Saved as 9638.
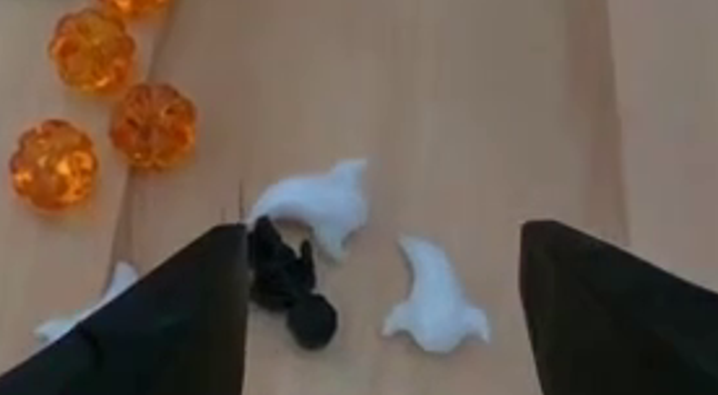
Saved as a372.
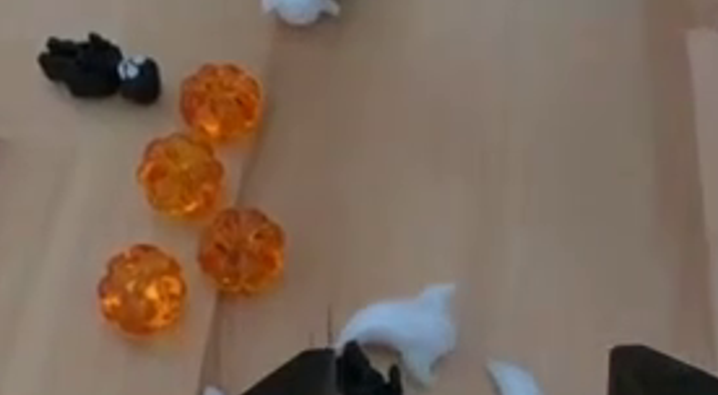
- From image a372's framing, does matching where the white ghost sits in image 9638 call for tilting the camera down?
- yes
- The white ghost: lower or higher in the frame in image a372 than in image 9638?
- lower
